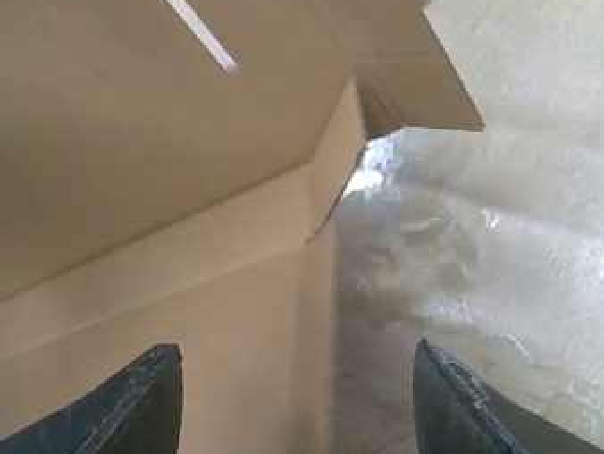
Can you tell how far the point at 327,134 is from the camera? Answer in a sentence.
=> I'd estimate 0.203 m.
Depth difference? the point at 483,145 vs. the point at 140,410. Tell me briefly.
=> Looks like 0.139 m.
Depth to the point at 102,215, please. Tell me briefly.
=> Looks like 0.238 m.
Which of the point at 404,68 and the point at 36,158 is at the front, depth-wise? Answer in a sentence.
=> The point at 404,68 is closer.
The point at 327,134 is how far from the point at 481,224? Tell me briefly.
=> Estimated: 0.071 m.
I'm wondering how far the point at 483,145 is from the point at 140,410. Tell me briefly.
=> Approximately 0.174 m.
